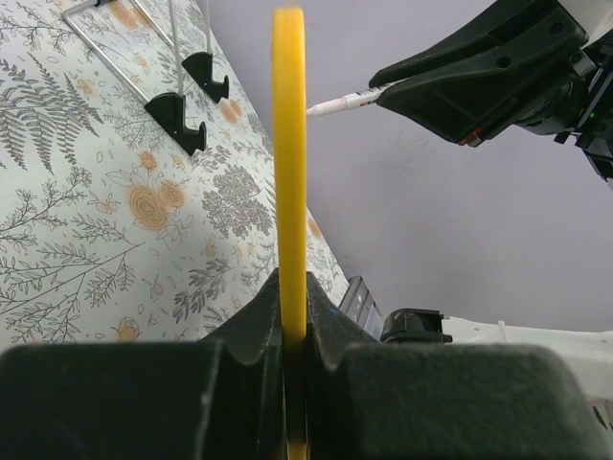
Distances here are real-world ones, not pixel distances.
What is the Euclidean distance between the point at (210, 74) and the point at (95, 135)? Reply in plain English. Around 0.252 m.
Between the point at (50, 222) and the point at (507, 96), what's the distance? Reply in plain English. It's about 0.322 m.
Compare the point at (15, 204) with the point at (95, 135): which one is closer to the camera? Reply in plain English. The point at (15, 204) is closest.
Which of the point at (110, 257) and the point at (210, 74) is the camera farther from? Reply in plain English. That's the point at (210, 74).
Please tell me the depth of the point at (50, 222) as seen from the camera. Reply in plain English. Depth: 0.249 m.
